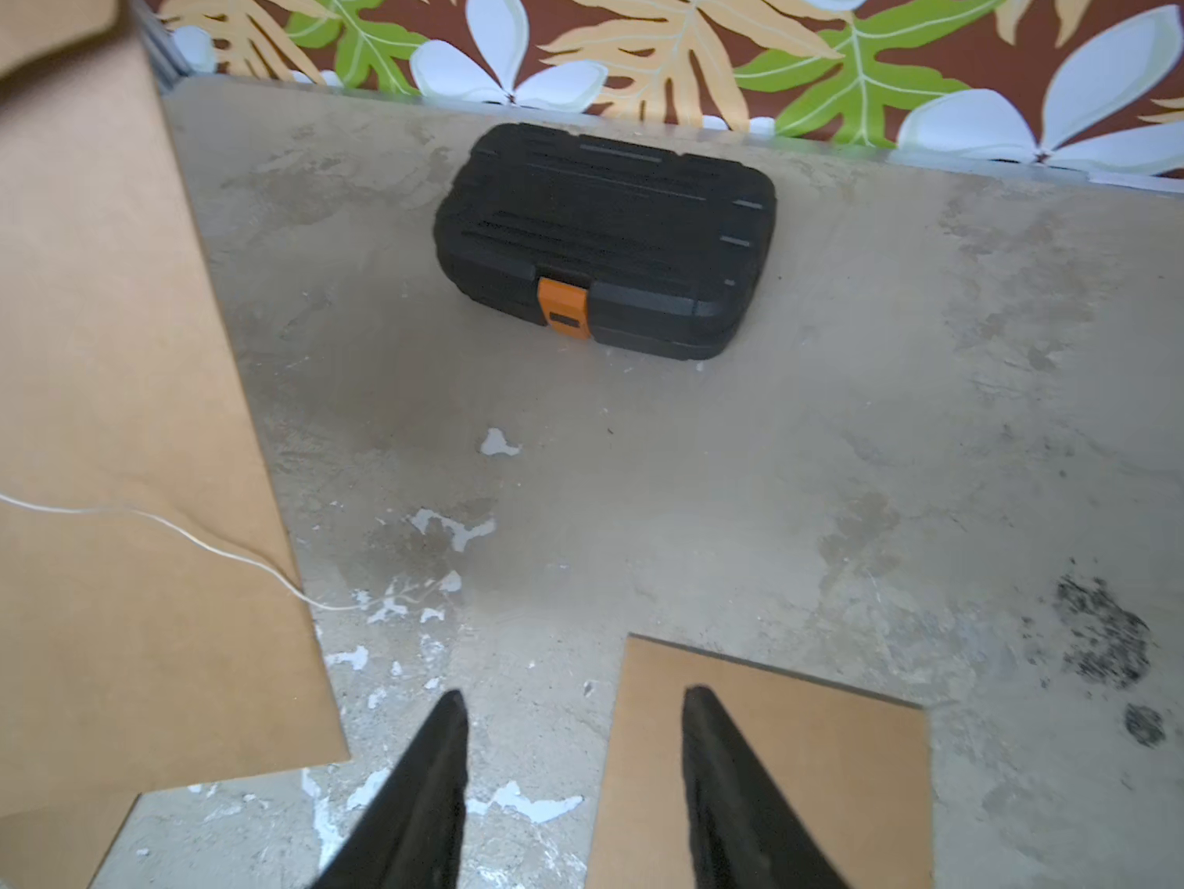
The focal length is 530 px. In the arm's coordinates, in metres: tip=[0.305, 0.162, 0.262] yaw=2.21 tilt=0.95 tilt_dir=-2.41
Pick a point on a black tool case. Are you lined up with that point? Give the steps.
Black tool case: pixel (608, 238)
Where the gripper would land, going straight down: (628, 716)
Offset right in the picture ≈ 0.000 m
Offset up in the picture ≈ 0.289 m
Picture right, in the arm's axes = (cos(yaw), sin(yaw)) = (cos(2.21), sin(2.21)) = (-0.597, 0.803)
Picture up, in the arm's axes = (-sin(yaw), cos(yaw)) = (-0.803, -0.597)
Move = offset right * picture right + offset up * picture up = 0.000 * (-0.597, 0.803) + 0.289 * (-0.803, -0.597) = (-0.232, -0.173) m
New position = tip + move = (0.305, 0.162) + (-0.232, -0.173) = (0.073, -0.011) m
Length of the move = sqrt((-0.232)^2 + (-0.173)^2) = 0.289 m
Lined up (within 0.02 m)? 0.289 >= 0.02, so no
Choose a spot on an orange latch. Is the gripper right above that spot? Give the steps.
Orange latch: pixel (566, 300)
Where the gripper would land, going straight down: (628, 716)
Offset right in the picture ≈ -0.032 m
Offset up in the picture ≈ 0.250 m
Picture right, in the arm's axes = (cos(yaw), sin(yaw)) = (cos(2.21), sin(2.21)) = (-0.597, 0.803)
Picture up, in the arm's axes = (-sin(yaw), cos(yaw)) = (-0.803, -0.597)
Move = offset right * picture right + offset up * picture up = -0.032 * (-0.597, 0.803) + 0.250 * (-0.803, -0.597) = (-0.182, -0.175) m
New position = tip + move = (0.305, 0.162) + (-0.182, -0.175) = (0.123, -0.013) m
Length of the move = sqrt((-0.182)^2 + (-0.175)^2) = 0.252 m
Lined up (within 0.02 m)? 0.252 >= 0.02, so no
